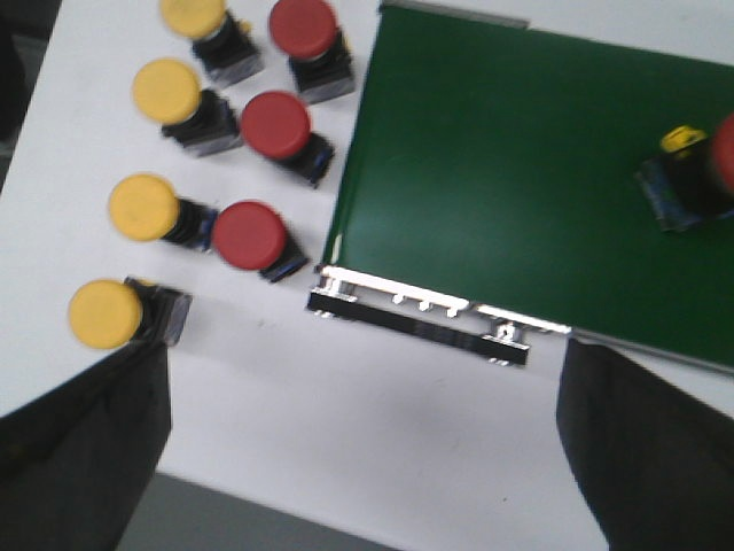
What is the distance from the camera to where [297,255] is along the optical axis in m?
0.333

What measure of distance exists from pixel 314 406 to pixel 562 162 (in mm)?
206

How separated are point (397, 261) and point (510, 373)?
0.116 meters

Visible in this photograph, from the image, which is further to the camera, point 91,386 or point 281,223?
point 281,223

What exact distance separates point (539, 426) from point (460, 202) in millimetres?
151

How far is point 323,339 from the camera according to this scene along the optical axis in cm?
35.9

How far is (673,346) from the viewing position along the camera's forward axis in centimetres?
27.5

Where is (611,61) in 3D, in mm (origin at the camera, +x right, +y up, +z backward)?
(127, 98, -295)

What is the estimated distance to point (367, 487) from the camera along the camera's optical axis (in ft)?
1.131

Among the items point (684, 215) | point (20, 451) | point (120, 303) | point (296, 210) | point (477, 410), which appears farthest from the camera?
point (296, 210)

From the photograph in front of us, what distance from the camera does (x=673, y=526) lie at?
0.237ft

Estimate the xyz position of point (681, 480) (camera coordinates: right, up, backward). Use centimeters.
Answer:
(3.9, -2.9, -7.1)

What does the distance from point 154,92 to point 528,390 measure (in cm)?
27.7

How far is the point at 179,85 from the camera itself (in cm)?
30.8

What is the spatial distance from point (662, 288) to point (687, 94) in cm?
10.0

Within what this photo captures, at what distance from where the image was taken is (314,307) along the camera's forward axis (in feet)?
0.958

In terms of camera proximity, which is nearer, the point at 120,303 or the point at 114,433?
the point at 114,433

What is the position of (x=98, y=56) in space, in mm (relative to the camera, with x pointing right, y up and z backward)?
(-189, 135, -397)

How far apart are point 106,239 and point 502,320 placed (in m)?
0.264

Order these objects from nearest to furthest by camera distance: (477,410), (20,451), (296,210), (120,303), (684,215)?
(20,451), (684,215), (120,303), (477,410), (296,210)

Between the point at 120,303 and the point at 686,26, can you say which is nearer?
the point at 120,303

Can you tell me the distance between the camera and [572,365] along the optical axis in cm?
10.1

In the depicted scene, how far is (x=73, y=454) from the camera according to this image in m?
0.070
